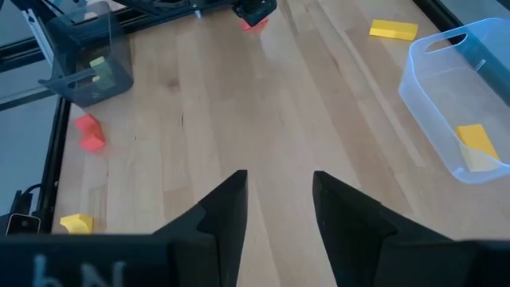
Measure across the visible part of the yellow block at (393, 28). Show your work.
Real size ~ 7.5 cm
Edges: (371, 26), (416, 32)
Size in pixels = sqrt((416 - 371)**2 + (32 - 26)**2) = 45 px
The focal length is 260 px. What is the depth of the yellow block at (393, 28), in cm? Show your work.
Depth = focal length * real size / size in pixels = 260 * 7.5 / 45 = 43.3 cm
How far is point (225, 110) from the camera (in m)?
0.449
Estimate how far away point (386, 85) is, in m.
0.421
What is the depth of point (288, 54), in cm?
48.5
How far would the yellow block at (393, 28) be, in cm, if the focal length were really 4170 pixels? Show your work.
Depth = focal length * real size / size in pixels = 4170 * 7.5 / 45 = 695.0 cm
